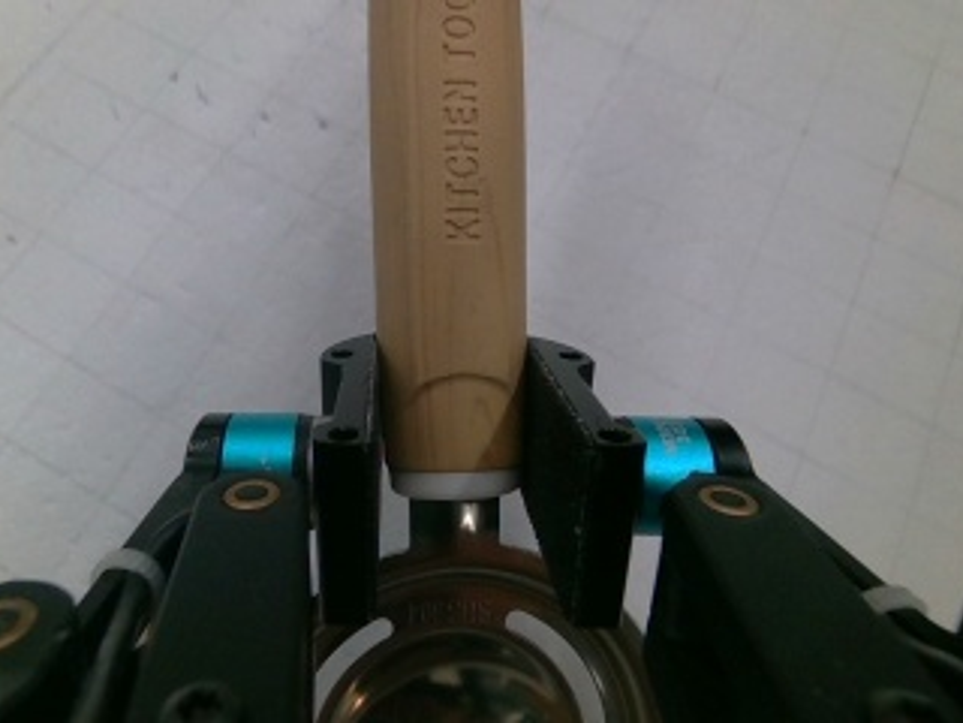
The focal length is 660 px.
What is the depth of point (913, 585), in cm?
12.9
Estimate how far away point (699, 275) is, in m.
0.148
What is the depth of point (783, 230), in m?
0.153
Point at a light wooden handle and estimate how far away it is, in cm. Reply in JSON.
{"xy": [446, 103], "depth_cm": 9.2}
